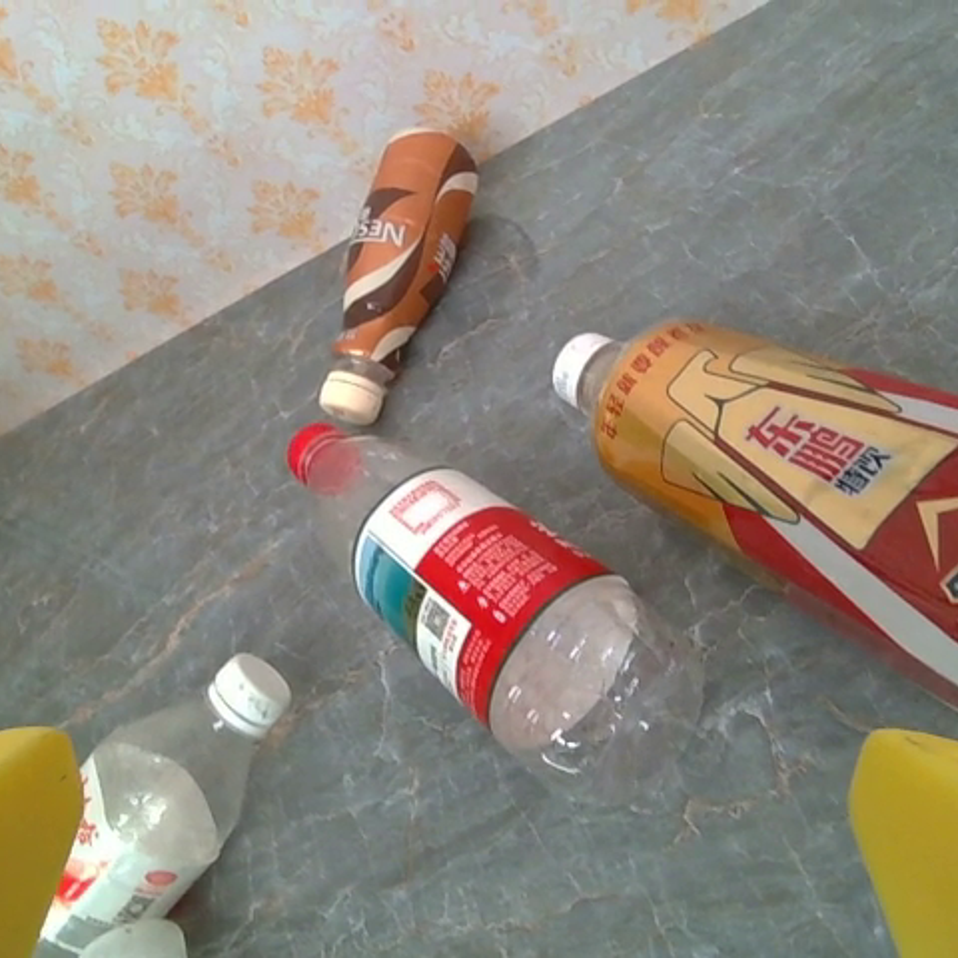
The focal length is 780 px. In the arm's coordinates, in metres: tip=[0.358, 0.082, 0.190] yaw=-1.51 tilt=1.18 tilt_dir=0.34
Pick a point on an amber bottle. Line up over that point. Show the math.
Amber bottle: pixel (815, 489)
Spot straight below the gripper: (825, 920)
Gap right in the picture ≈ 0.037 m
Gap up in the picture ≈ 0.090 m
Picture right, in the arm's axes = (cos(yaw), sin(yaw)) = (cos(-1.51), sin(-1.51)) = (0.061, -0.998)
Picture up, in the arm's axes = (-sin(yaw), cos(yaw)) = (0.998, 0.061)
Move = gap right · picture right + gap up · picture up = 0.037 · (0.061, -0.998) + 0.090 · (0.998, 0.061) = (0.092, -0.031) m
New position = tip + move = (0.358, 0.082) + (0.092, -0.031) = (0.450, 0.051) m
Length of the move = √(0.092² + (-0.031)²) = 0.097 m
Lined up before the move (within 0.02 m)? 0.097 ≥ 0.02, so no
